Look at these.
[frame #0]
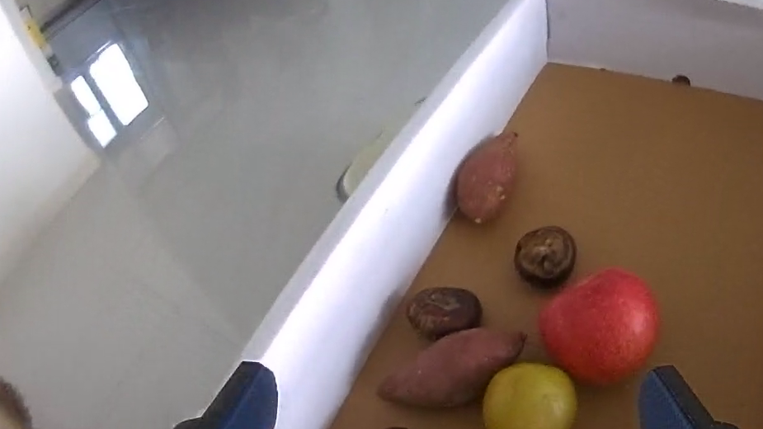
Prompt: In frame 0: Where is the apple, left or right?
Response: Right

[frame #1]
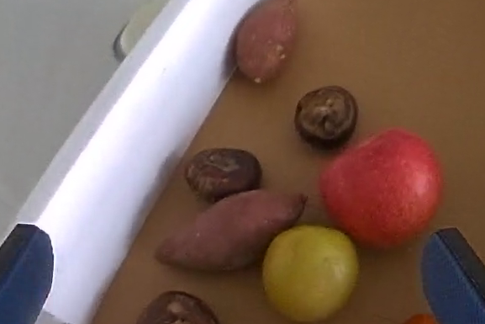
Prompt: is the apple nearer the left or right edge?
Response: Right

